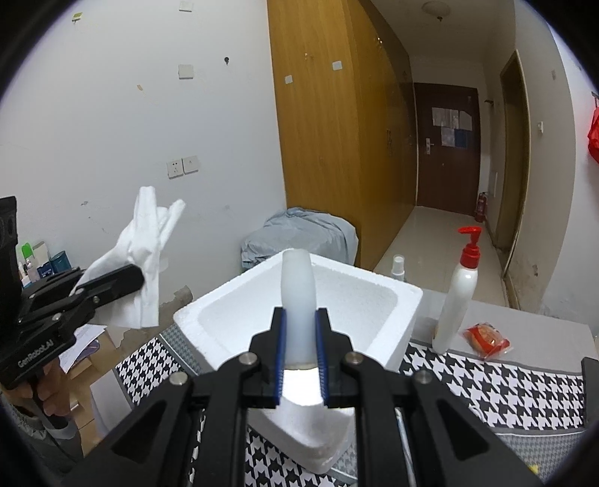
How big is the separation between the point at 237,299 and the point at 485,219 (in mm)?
3655

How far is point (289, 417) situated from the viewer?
108 mm

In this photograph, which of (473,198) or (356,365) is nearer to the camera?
(356,365)

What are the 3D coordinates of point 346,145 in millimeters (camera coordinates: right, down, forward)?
(274, -650, 1234)

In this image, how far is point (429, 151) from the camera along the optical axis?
289.8 cm

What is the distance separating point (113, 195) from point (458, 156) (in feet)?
12.946

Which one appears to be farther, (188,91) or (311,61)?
(311,61)

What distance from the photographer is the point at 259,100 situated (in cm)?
122.9

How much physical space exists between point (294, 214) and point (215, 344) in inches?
59.36

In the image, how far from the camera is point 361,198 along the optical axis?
134.8 cm

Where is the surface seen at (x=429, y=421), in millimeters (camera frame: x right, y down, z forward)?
(37, 48, 45)

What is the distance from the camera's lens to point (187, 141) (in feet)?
3.136

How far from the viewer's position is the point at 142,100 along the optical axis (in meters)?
0.679

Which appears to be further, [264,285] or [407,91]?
[407,91]

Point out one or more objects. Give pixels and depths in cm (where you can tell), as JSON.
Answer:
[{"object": "wooden wardrobe", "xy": [337, 131], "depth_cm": 122.2}, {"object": "tabletop", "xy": [505, 390]}, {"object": "red wrapped snack packet", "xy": [489, 339], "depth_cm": 25.9}]

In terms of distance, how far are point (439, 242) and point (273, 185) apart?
189.7cm

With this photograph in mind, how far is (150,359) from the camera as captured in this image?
0.324m

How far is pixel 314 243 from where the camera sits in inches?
48.87
